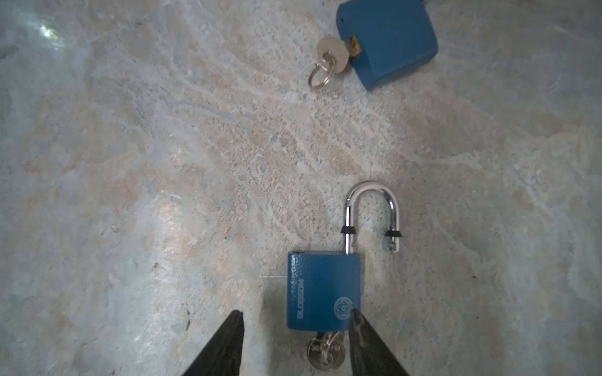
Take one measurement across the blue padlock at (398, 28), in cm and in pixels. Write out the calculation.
Real size ~ 4.0 cm
Edge pixels: (358, 45), (428, 16)
Size in pixels = sqrt((428 - 358)**2 + (45 - 16)**2) = 76 px
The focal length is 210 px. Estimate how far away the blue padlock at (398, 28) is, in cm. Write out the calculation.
Distance = focal length * real size / size in pixels = 210 * 4.0 / 76 = 11.1 cm
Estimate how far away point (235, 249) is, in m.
0.117
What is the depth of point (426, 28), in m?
0.111
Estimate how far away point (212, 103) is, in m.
0.121
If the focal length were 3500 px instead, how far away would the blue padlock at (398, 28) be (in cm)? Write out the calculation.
Distance = focal length * real size / size in pixels = 3500 * 4.0 / 76 = 184.2 cm
